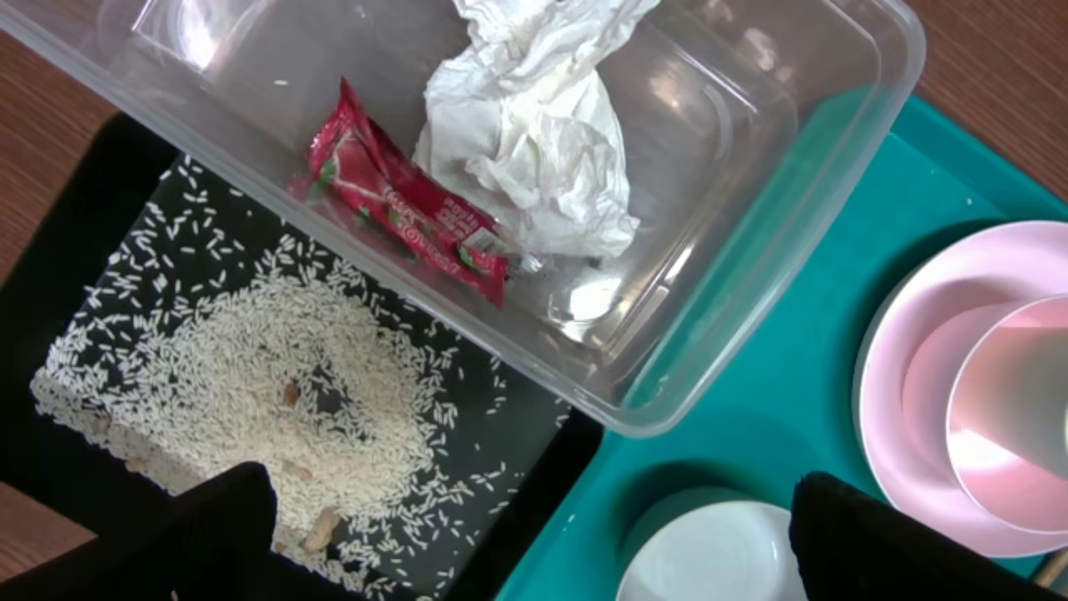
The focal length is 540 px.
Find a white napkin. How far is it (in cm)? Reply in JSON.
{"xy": [521, 141], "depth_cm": 25.2}
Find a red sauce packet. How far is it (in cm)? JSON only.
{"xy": [357, 164], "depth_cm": 25.6}
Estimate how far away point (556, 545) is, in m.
0.308
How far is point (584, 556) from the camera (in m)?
0.310
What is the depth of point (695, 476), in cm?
31.0
